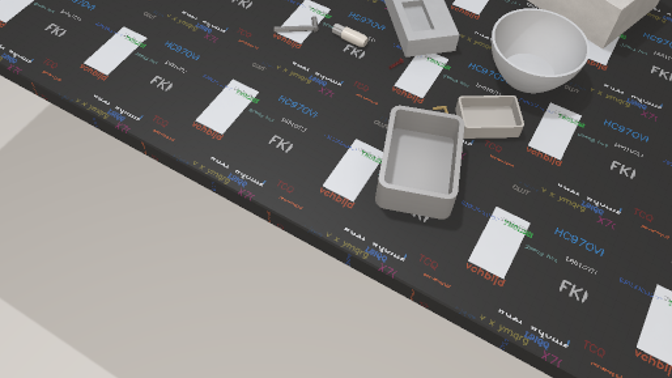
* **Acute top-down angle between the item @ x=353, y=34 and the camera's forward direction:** 62°
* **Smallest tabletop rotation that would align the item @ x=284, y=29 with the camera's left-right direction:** 6°
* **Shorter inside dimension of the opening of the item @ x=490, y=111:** 44 mm
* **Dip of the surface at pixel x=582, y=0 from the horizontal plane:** 90°
